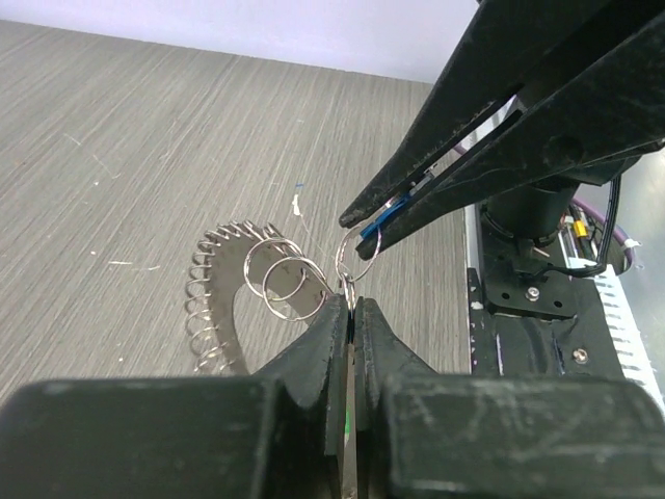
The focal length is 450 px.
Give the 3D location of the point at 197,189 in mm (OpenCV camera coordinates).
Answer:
(-121, -54, 412)

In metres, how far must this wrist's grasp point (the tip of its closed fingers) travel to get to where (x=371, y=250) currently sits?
0.020

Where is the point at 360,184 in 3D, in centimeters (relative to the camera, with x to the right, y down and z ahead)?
(2.7, -6.2, 43.2)

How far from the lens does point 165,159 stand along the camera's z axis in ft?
1.445

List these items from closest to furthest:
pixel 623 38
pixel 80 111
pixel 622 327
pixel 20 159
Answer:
pixel 623 38 → pixel 622 327 → pixel 20 159 → pixel 80 111

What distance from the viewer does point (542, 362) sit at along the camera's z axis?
302 mm

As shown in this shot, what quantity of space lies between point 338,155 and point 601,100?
0.382 metres

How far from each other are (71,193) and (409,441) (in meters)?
0.439

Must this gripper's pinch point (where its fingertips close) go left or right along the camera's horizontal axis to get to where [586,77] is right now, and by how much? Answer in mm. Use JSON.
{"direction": "right", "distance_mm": 46}

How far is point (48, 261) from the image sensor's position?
1.132ft

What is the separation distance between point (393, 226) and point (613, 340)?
26.8 cm

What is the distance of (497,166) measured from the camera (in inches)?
4.50

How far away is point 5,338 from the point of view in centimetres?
29.9

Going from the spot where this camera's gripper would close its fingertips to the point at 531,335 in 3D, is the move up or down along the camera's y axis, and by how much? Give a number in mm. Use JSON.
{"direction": "down", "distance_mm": 43}

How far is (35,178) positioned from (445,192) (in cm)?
41.2

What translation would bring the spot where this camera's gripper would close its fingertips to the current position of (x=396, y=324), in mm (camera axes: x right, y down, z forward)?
(40, 35, 172)

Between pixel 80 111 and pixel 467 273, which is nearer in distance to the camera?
pixel 467 273

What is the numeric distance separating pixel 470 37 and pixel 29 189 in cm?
41.6

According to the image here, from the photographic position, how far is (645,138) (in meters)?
0.087

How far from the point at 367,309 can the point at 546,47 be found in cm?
7.7

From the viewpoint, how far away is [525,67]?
9.7 centimetres

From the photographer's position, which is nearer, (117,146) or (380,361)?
(380,361)

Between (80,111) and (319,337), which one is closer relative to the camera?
(319,337)

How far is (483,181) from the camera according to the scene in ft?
0.390

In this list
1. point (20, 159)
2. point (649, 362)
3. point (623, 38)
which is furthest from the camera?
point (20, 159)

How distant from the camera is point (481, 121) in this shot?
112 millimetres

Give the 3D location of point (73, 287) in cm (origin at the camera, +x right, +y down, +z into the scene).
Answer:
(-18.5, 2.7, 32.9)
